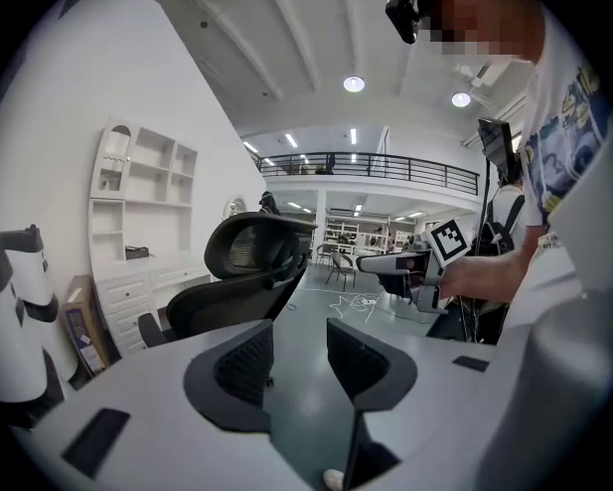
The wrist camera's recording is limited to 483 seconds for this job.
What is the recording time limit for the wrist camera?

483 seconds

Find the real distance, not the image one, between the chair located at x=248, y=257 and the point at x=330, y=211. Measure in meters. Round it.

6.6 m.

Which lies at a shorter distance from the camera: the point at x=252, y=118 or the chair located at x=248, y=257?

The chair located at x=248, y=257.

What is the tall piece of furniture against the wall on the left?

A white cabinet with shelves and drawers

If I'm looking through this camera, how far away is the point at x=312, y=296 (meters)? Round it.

2.4 m.

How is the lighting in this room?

The room is brightly lit, with several ceiling lights on.

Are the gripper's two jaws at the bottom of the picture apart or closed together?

Apart

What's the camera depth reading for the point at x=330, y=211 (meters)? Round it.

6.7 m.

